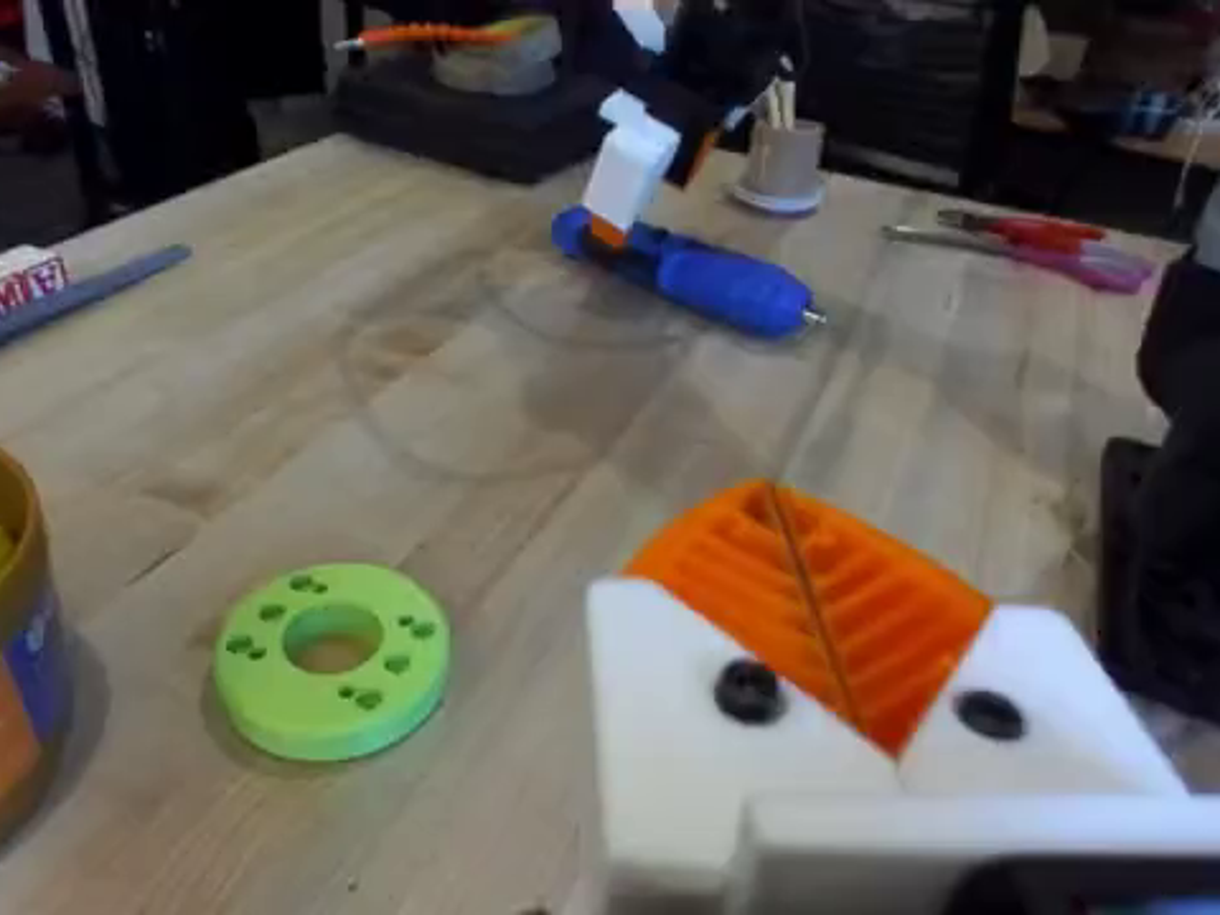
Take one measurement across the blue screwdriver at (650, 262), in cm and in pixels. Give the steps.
Physical size ≈ 21.0 cm
Endpoints: (552, 230), (825, 320)
Size in the image = √((825 - 552)² + (320 - 230)²) = 287 px
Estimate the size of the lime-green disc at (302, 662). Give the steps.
Physical size ≈ 8.6 cm
Endpoints: (214, 662), (448, 662)
Size in the image = 448 - 214 = 234 px
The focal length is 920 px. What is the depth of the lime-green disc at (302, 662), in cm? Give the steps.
Depth = focal length · physical size / size in the image = 920 · 8.6 / 234 = 33.8 cm
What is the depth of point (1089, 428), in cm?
55.2
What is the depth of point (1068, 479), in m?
0.506
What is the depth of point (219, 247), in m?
0.685
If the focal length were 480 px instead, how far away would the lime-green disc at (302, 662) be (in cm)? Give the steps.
Depth = focal length · physical size / size in the image = 480 · 8.6 / 234 = 17.6 cm
